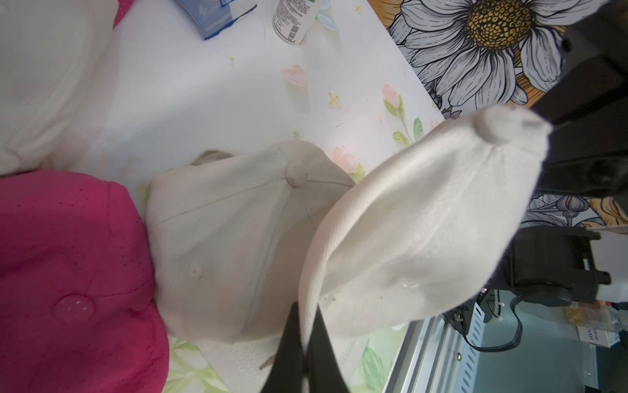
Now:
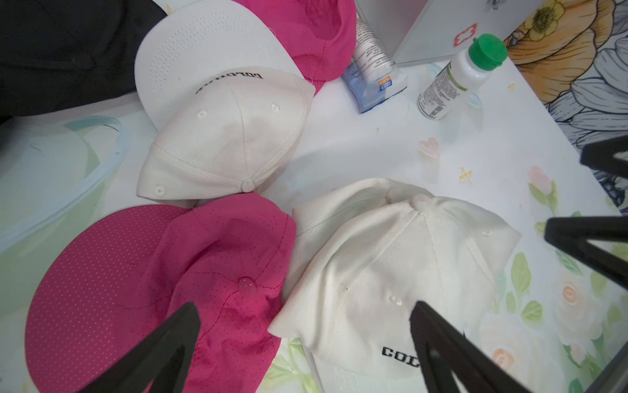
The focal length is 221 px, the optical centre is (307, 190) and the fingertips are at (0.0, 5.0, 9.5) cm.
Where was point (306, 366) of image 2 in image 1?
[202, 360]
